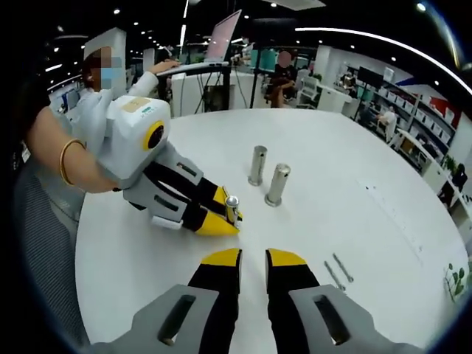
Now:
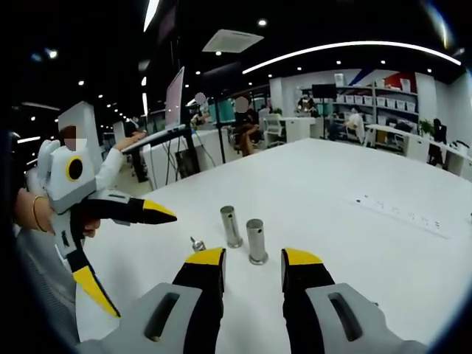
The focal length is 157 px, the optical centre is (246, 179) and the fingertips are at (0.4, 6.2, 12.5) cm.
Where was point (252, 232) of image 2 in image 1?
[279, 174]
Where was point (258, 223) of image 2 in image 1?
[286, 168]
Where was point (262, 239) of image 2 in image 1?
[283, 184]
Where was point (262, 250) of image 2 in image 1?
[279, 194]
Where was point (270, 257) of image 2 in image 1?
[283, 203]
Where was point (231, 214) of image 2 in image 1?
[263, 154]
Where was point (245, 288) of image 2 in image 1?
[256, 227]
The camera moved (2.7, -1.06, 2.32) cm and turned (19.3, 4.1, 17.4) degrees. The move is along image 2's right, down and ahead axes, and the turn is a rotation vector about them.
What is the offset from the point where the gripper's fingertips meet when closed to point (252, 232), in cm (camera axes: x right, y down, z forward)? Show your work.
In image 1: (279, 174)
Lens distortion: small
Corrected for the turn = (279, 174) rotated by (-19.3, -4.1, -17.4) degrees = (274, 219)
Disparity in x = 274 - 252 = 22 px
Pixels from centre = 274 - 246 = 28 px
Depth = (focal length · move right - pixels from centre · move ahead) / disparity = (157 · 2.7 - 28 · 2.32) / 22 = (423.9 - 64.96) / 22 = 358.94 / 22 = 16.3 cm
Right of the camera ≈ 0.7 cm
Down from the camera ≈ 5.7 cm
Offset = (right, down, depth) - fingertips = (0.7, 5.7, 16.3) - (0.4, 6.2, 12.5) = (0.3, -0.5, 3.8) cm
If I closed now, would that point be between the fingertips? no
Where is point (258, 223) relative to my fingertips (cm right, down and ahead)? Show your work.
In image 1: (286, 168)
Lens distortion: small
Corrected for the turn = (286, 168) rotated by (-19.3, -4.1, -17.4) degrees = (278, 211)
Disparity in x = 278 - 258 = 20 px
Pixels from centre = 278 - 246 = 32 px
Depth = (focal length · move right - pixels from centre · move ahead) / disparity = (157 · 2.7 - 32 · 2.32) / 20 = (423.9 - 74.24) / 20 = 349.66 / 20 = 17.5 cm
Right of the camera = (x - centre x) · depth / focal length = (258 - 246) · 17.5 / 157 = 1.3 cm
Down from the camera = (y - centre y) · depth / focal length = (223 - 179) · 17.5 / 157 = 4.9 cm
Offset = (right, down, depth) - fingertips = (1.3, 4.9, 17.5) - (0.4, 6.2, 12.5) = (0.9, -1.3, 5.0) cm
If I closed now, would that point be between the fingertips? no
